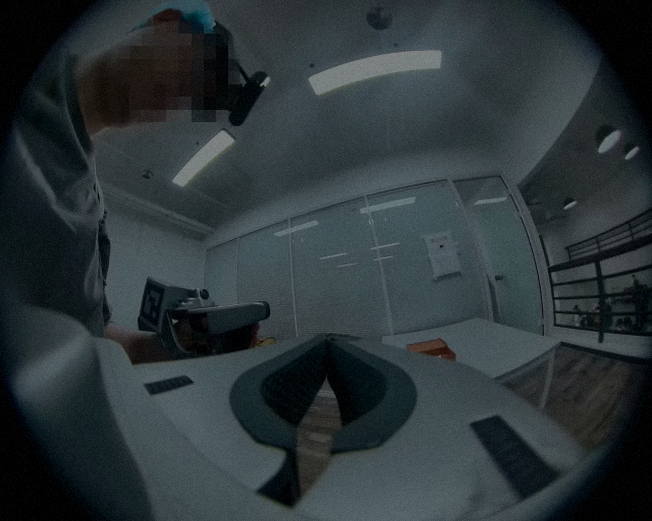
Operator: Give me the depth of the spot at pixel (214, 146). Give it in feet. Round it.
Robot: About 4 feet
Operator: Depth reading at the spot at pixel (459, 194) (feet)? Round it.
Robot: About 5 feet
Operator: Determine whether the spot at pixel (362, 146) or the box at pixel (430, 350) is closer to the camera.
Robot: The box at pixel (430, 350)
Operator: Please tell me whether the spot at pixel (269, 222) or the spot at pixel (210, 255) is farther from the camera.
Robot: The spot at pixel (210, 255)
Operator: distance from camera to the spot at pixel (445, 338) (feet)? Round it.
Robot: About 3 feet
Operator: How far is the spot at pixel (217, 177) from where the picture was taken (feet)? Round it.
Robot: About 8 feet
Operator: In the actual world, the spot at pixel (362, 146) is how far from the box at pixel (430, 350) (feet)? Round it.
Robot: About 9 feet
